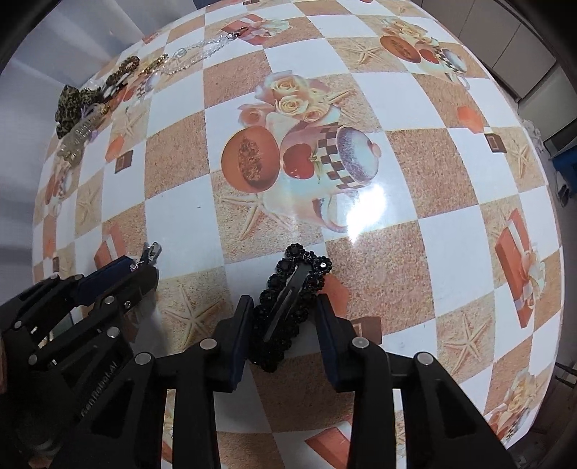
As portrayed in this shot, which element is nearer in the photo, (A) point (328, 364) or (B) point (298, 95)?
(A) point (328, 364)

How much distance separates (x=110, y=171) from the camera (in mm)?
167

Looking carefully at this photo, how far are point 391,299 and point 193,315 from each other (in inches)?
5.14

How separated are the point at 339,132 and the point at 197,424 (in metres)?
0.169

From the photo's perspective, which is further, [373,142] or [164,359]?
[373,142]

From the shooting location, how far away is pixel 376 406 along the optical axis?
0.150 feet

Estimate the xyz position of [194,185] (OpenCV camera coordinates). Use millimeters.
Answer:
(-64, -44, 148)

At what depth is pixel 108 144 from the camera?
0.569 feet

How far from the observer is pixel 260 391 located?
0.129 metres

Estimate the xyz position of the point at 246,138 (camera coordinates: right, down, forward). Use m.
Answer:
(-0.026, -0.077, 0.145)

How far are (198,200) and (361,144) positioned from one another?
12.0 cm

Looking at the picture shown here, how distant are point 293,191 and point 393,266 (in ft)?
0.257

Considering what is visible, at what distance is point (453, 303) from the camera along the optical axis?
11.5cm

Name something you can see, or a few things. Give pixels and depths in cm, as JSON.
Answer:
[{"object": "black beaded snap clip", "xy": [289, 307], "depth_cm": 11.7}]

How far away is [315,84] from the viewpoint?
142 mm

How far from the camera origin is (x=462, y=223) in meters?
0.118

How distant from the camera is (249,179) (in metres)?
0.142

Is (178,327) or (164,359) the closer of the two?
(164,359)
